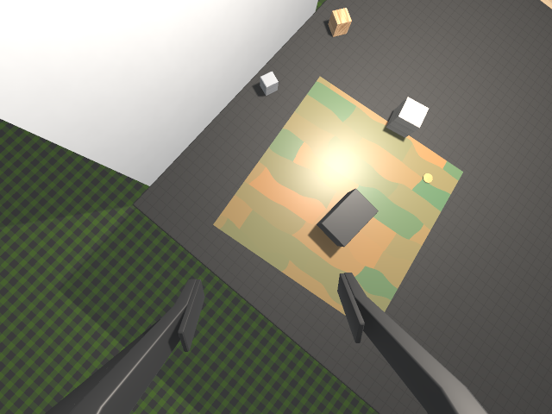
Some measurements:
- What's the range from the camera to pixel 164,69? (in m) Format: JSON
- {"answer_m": 0.536}
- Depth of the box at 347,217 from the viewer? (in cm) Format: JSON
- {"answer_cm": 40.4}
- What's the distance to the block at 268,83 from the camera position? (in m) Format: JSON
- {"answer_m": 0.438}
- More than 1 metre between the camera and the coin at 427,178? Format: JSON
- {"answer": false}
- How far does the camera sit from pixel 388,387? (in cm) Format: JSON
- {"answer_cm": 41.2}
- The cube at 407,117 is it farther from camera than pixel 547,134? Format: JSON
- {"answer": false}
